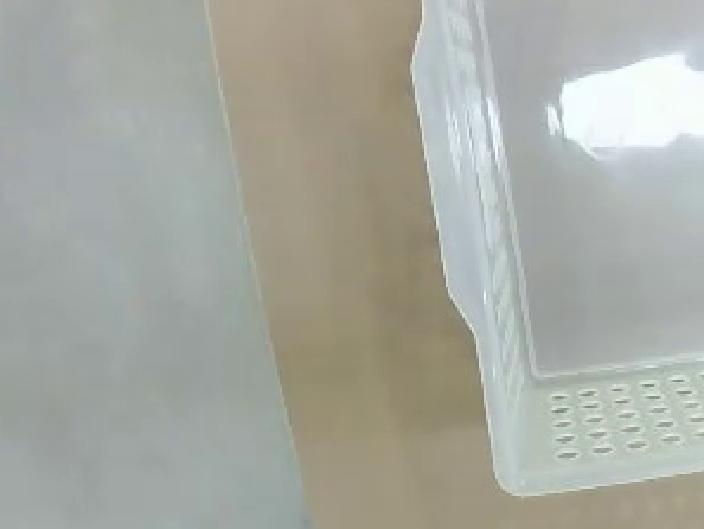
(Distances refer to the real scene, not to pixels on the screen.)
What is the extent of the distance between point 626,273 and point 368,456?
0.432ft

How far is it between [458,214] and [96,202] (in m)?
1.101

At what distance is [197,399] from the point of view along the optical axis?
130.2 centimetres

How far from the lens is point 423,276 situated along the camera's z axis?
33.7cm

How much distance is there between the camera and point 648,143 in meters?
0.313

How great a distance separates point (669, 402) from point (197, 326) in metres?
1.040

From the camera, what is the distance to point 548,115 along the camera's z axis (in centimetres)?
31.7

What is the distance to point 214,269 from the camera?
125.6 centimetres

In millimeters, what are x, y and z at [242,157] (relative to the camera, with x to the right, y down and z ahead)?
(-44, -43, 341)

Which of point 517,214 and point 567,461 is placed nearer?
point 567,461

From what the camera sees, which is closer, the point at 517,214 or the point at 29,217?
the point at 517,214

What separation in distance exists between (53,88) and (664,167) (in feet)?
3.692

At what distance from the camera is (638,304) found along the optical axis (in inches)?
12.80

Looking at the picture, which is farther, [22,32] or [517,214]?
[22,32]

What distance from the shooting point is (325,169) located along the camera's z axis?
33.6 cm

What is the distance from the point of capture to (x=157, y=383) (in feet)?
4.292

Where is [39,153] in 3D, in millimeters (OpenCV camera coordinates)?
(-488, -174, 1274)

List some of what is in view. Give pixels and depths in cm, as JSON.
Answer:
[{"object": "basket", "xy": [472, 311], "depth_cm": 26.1}]
